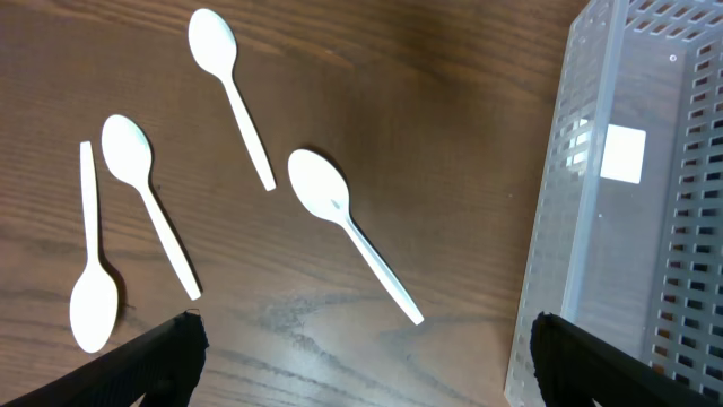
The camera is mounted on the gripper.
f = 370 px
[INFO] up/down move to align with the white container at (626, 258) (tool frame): 0.10 m down
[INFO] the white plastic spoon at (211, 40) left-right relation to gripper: left
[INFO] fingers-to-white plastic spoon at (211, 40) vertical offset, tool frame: 0.06 m up
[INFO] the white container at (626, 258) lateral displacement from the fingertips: 0.21 m to the right
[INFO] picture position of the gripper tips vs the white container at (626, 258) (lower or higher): lower
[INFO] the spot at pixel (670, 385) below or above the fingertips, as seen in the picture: below
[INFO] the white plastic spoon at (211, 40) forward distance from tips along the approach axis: 0.27 m
